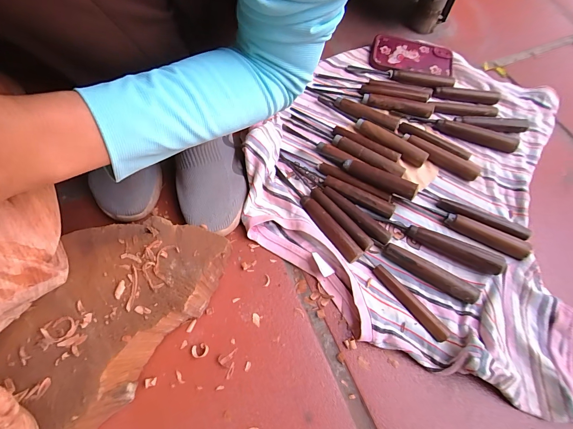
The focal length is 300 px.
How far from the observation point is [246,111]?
0.243 meters

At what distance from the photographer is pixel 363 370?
0.333 m

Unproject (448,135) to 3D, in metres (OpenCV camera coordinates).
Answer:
(0.269, -0.131, 0.501)

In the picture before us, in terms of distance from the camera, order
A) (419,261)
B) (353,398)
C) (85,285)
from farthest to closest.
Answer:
(419,261), (353,398), (85,285)

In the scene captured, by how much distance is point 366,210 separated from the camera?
406 mm

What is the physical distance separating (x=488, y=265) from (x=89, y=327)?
0.440 metres

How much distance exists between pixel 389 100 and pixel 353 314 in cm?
35.1

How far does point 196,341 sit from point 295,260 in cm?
14.5

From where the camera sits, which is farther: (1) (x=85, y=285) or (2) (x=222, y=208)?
(2) (x=222, y=208)

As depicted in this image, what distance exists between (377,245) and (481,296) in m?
0.138

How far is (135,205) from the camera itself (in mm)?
374

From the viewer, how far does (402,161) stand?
45.0cm

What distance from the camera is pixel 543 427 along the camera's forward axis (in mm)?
324

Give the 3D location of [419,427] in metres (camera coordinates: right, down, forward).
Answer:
(0.139, 0.223, 0.316)

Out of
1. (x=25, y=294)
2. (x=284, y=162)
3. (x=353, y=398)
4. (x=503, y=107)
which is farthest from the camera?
(x=503, y=107)

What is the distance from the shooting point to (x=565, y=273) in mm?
526

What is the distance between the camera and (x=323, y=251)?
377 millimetres

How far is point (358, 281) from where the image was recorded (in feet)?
1.179

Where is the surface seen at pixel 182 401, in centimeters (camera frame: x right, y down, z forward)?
(-10.7, 19.3, 31.1)

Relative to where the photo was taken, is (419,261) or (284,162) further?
(284,162)

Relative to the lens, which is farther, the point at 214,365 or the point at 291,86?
the point at 214,365

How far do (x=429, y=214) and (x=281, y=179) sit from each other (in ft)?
0.692

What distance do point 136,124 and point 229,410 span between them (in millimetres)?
287
